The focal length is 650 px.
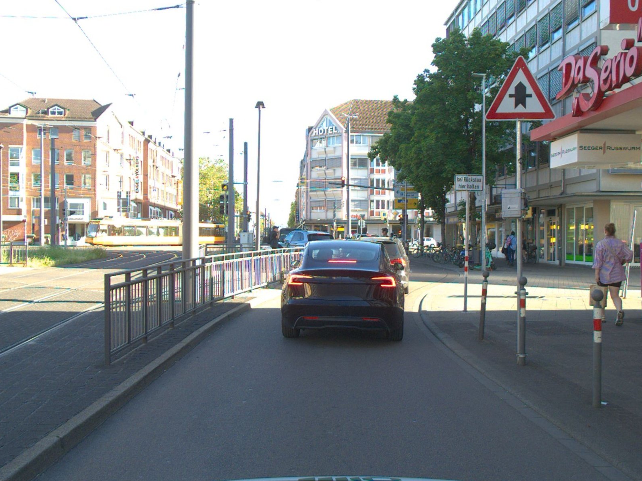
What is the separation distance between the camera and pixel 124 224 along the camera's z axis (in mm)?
77247

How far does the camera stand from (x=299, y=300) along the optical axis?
30.2ft

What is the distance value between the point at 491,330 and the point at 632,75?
4.14 metres

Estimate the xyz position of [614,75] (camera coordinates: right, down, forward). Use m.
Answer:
(4.38, -2.34, 9.68)

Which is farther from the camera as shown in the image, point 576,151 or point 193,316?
point 576,151

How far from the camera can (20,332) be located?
30.9ft

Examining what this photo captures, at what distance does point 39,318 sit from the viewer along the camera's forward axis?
429 inches

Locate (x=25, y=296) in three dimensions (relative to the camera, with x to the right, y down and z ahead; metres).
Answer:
(-6.63, 1.20, 14.49)

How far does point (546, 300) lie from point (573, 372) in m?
8.58

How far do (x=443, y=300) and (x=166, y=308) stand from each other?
7985mm

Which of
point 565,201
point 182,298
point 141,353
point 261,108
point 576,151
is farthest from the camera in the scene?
point 565,201

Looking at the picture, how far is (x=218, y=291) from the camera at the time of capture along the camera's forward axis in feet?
42.5

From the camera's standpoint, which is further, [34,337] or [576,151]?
[576,151]

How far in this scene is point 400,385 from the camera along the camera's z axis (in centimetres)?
679

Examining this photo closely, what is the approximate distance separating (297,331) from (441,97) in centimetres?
2753

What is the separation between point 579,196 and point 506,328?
762 inches

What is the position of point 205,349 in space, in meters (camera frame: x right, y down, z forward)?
(-1.54, 1.39, 8.63)

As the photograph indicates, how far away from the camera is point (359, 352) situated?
8610mm

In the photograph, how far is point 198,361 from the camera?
26.0ft

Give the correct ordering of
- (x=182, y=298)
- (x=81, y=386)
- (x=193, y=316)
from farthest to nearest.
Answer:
(x=193, y=316), (x=182, y=298), (x=81, y=386)

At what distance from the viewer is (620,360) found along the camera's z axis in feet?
25.6

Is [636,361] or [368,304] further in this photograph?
[368,304]

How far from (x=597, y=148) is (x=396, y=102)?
36.6 meters
